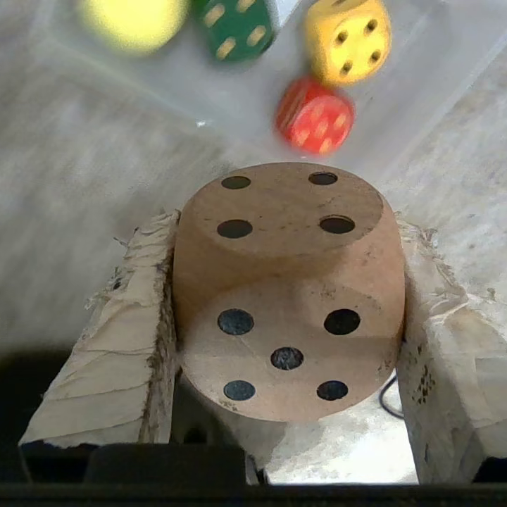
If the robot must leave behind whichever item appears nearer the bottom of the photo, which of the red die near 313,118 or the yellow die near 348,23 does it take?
the yellow die
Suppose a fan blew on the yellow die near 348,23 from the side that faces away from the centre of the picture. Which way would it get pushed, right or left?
left
